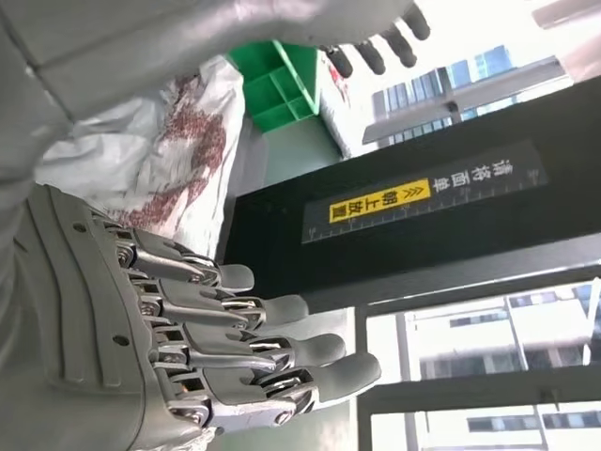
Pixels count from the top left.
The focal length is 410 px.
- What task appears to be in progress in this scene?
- A robot appears to be handling or sorting parcels beside a black machine.
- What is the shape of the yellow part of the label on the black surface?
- The yellow part of the label is an elongated rectangle.
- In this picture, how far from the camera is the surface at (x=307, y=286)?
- 13in
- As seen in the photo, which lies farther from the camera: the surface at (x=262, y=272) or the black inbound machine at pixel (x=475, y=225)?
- the surface at (x=262, y=272)
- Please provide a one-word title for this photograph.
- Robotics
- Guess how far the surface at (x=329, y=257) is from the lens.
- 14in
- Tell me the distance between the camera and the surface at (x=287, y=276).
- 14in
